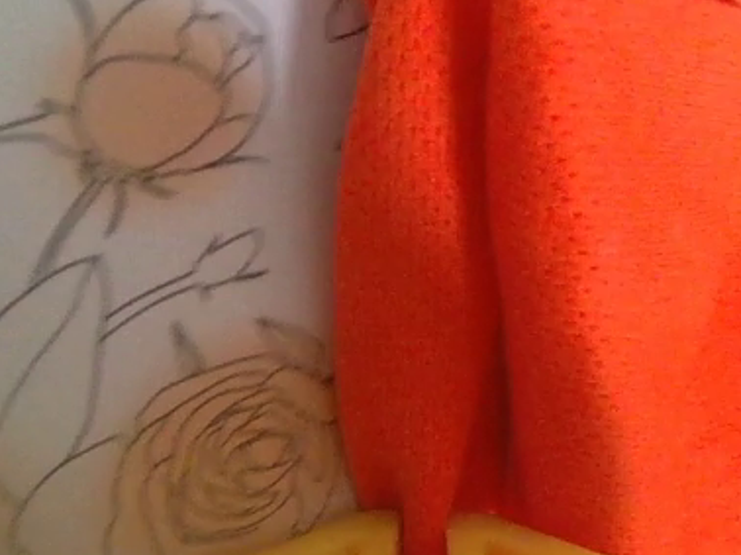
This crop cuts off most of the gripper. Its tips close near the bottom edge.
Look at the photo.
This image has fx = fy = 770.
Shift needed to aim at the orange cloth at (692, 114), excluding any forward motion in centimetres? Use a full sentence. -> The in-plane displacement between the gripper axis and the orange cloth at (692, 114) amounts to 3.6 centimeters right and 4.5 centimeters up.
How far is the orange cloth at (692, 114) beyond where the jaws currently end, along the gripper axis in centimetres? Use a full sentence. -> Looking down the gripper's axis, the fingertips are behind the orange cloth at (692, 114) by 3.2 centimeters.
